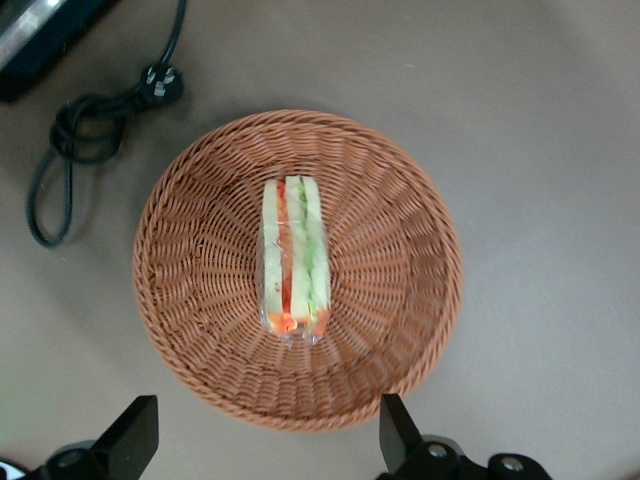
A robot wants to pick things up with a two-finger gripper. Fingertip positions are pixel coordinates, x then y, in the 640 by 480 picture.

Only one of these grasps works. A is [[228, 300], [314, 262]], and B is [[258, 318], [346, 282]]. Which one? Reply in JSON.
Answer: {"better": "B", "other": "slips"}

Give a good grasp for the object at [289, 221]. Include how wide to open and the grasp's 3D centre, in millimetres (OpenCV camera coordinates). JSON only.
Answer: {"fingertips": [[254, 290], [344, 281]], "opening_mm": 70, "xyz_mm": [-18, 31, 296]}

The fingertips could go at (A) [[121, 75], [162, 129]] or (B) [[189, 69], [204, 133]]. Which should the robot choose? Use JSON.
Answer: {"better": "A", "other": "slips"}

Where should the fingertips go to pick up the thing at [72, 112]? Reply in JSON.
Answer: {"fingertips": [[123, 79], [135, 143]]}

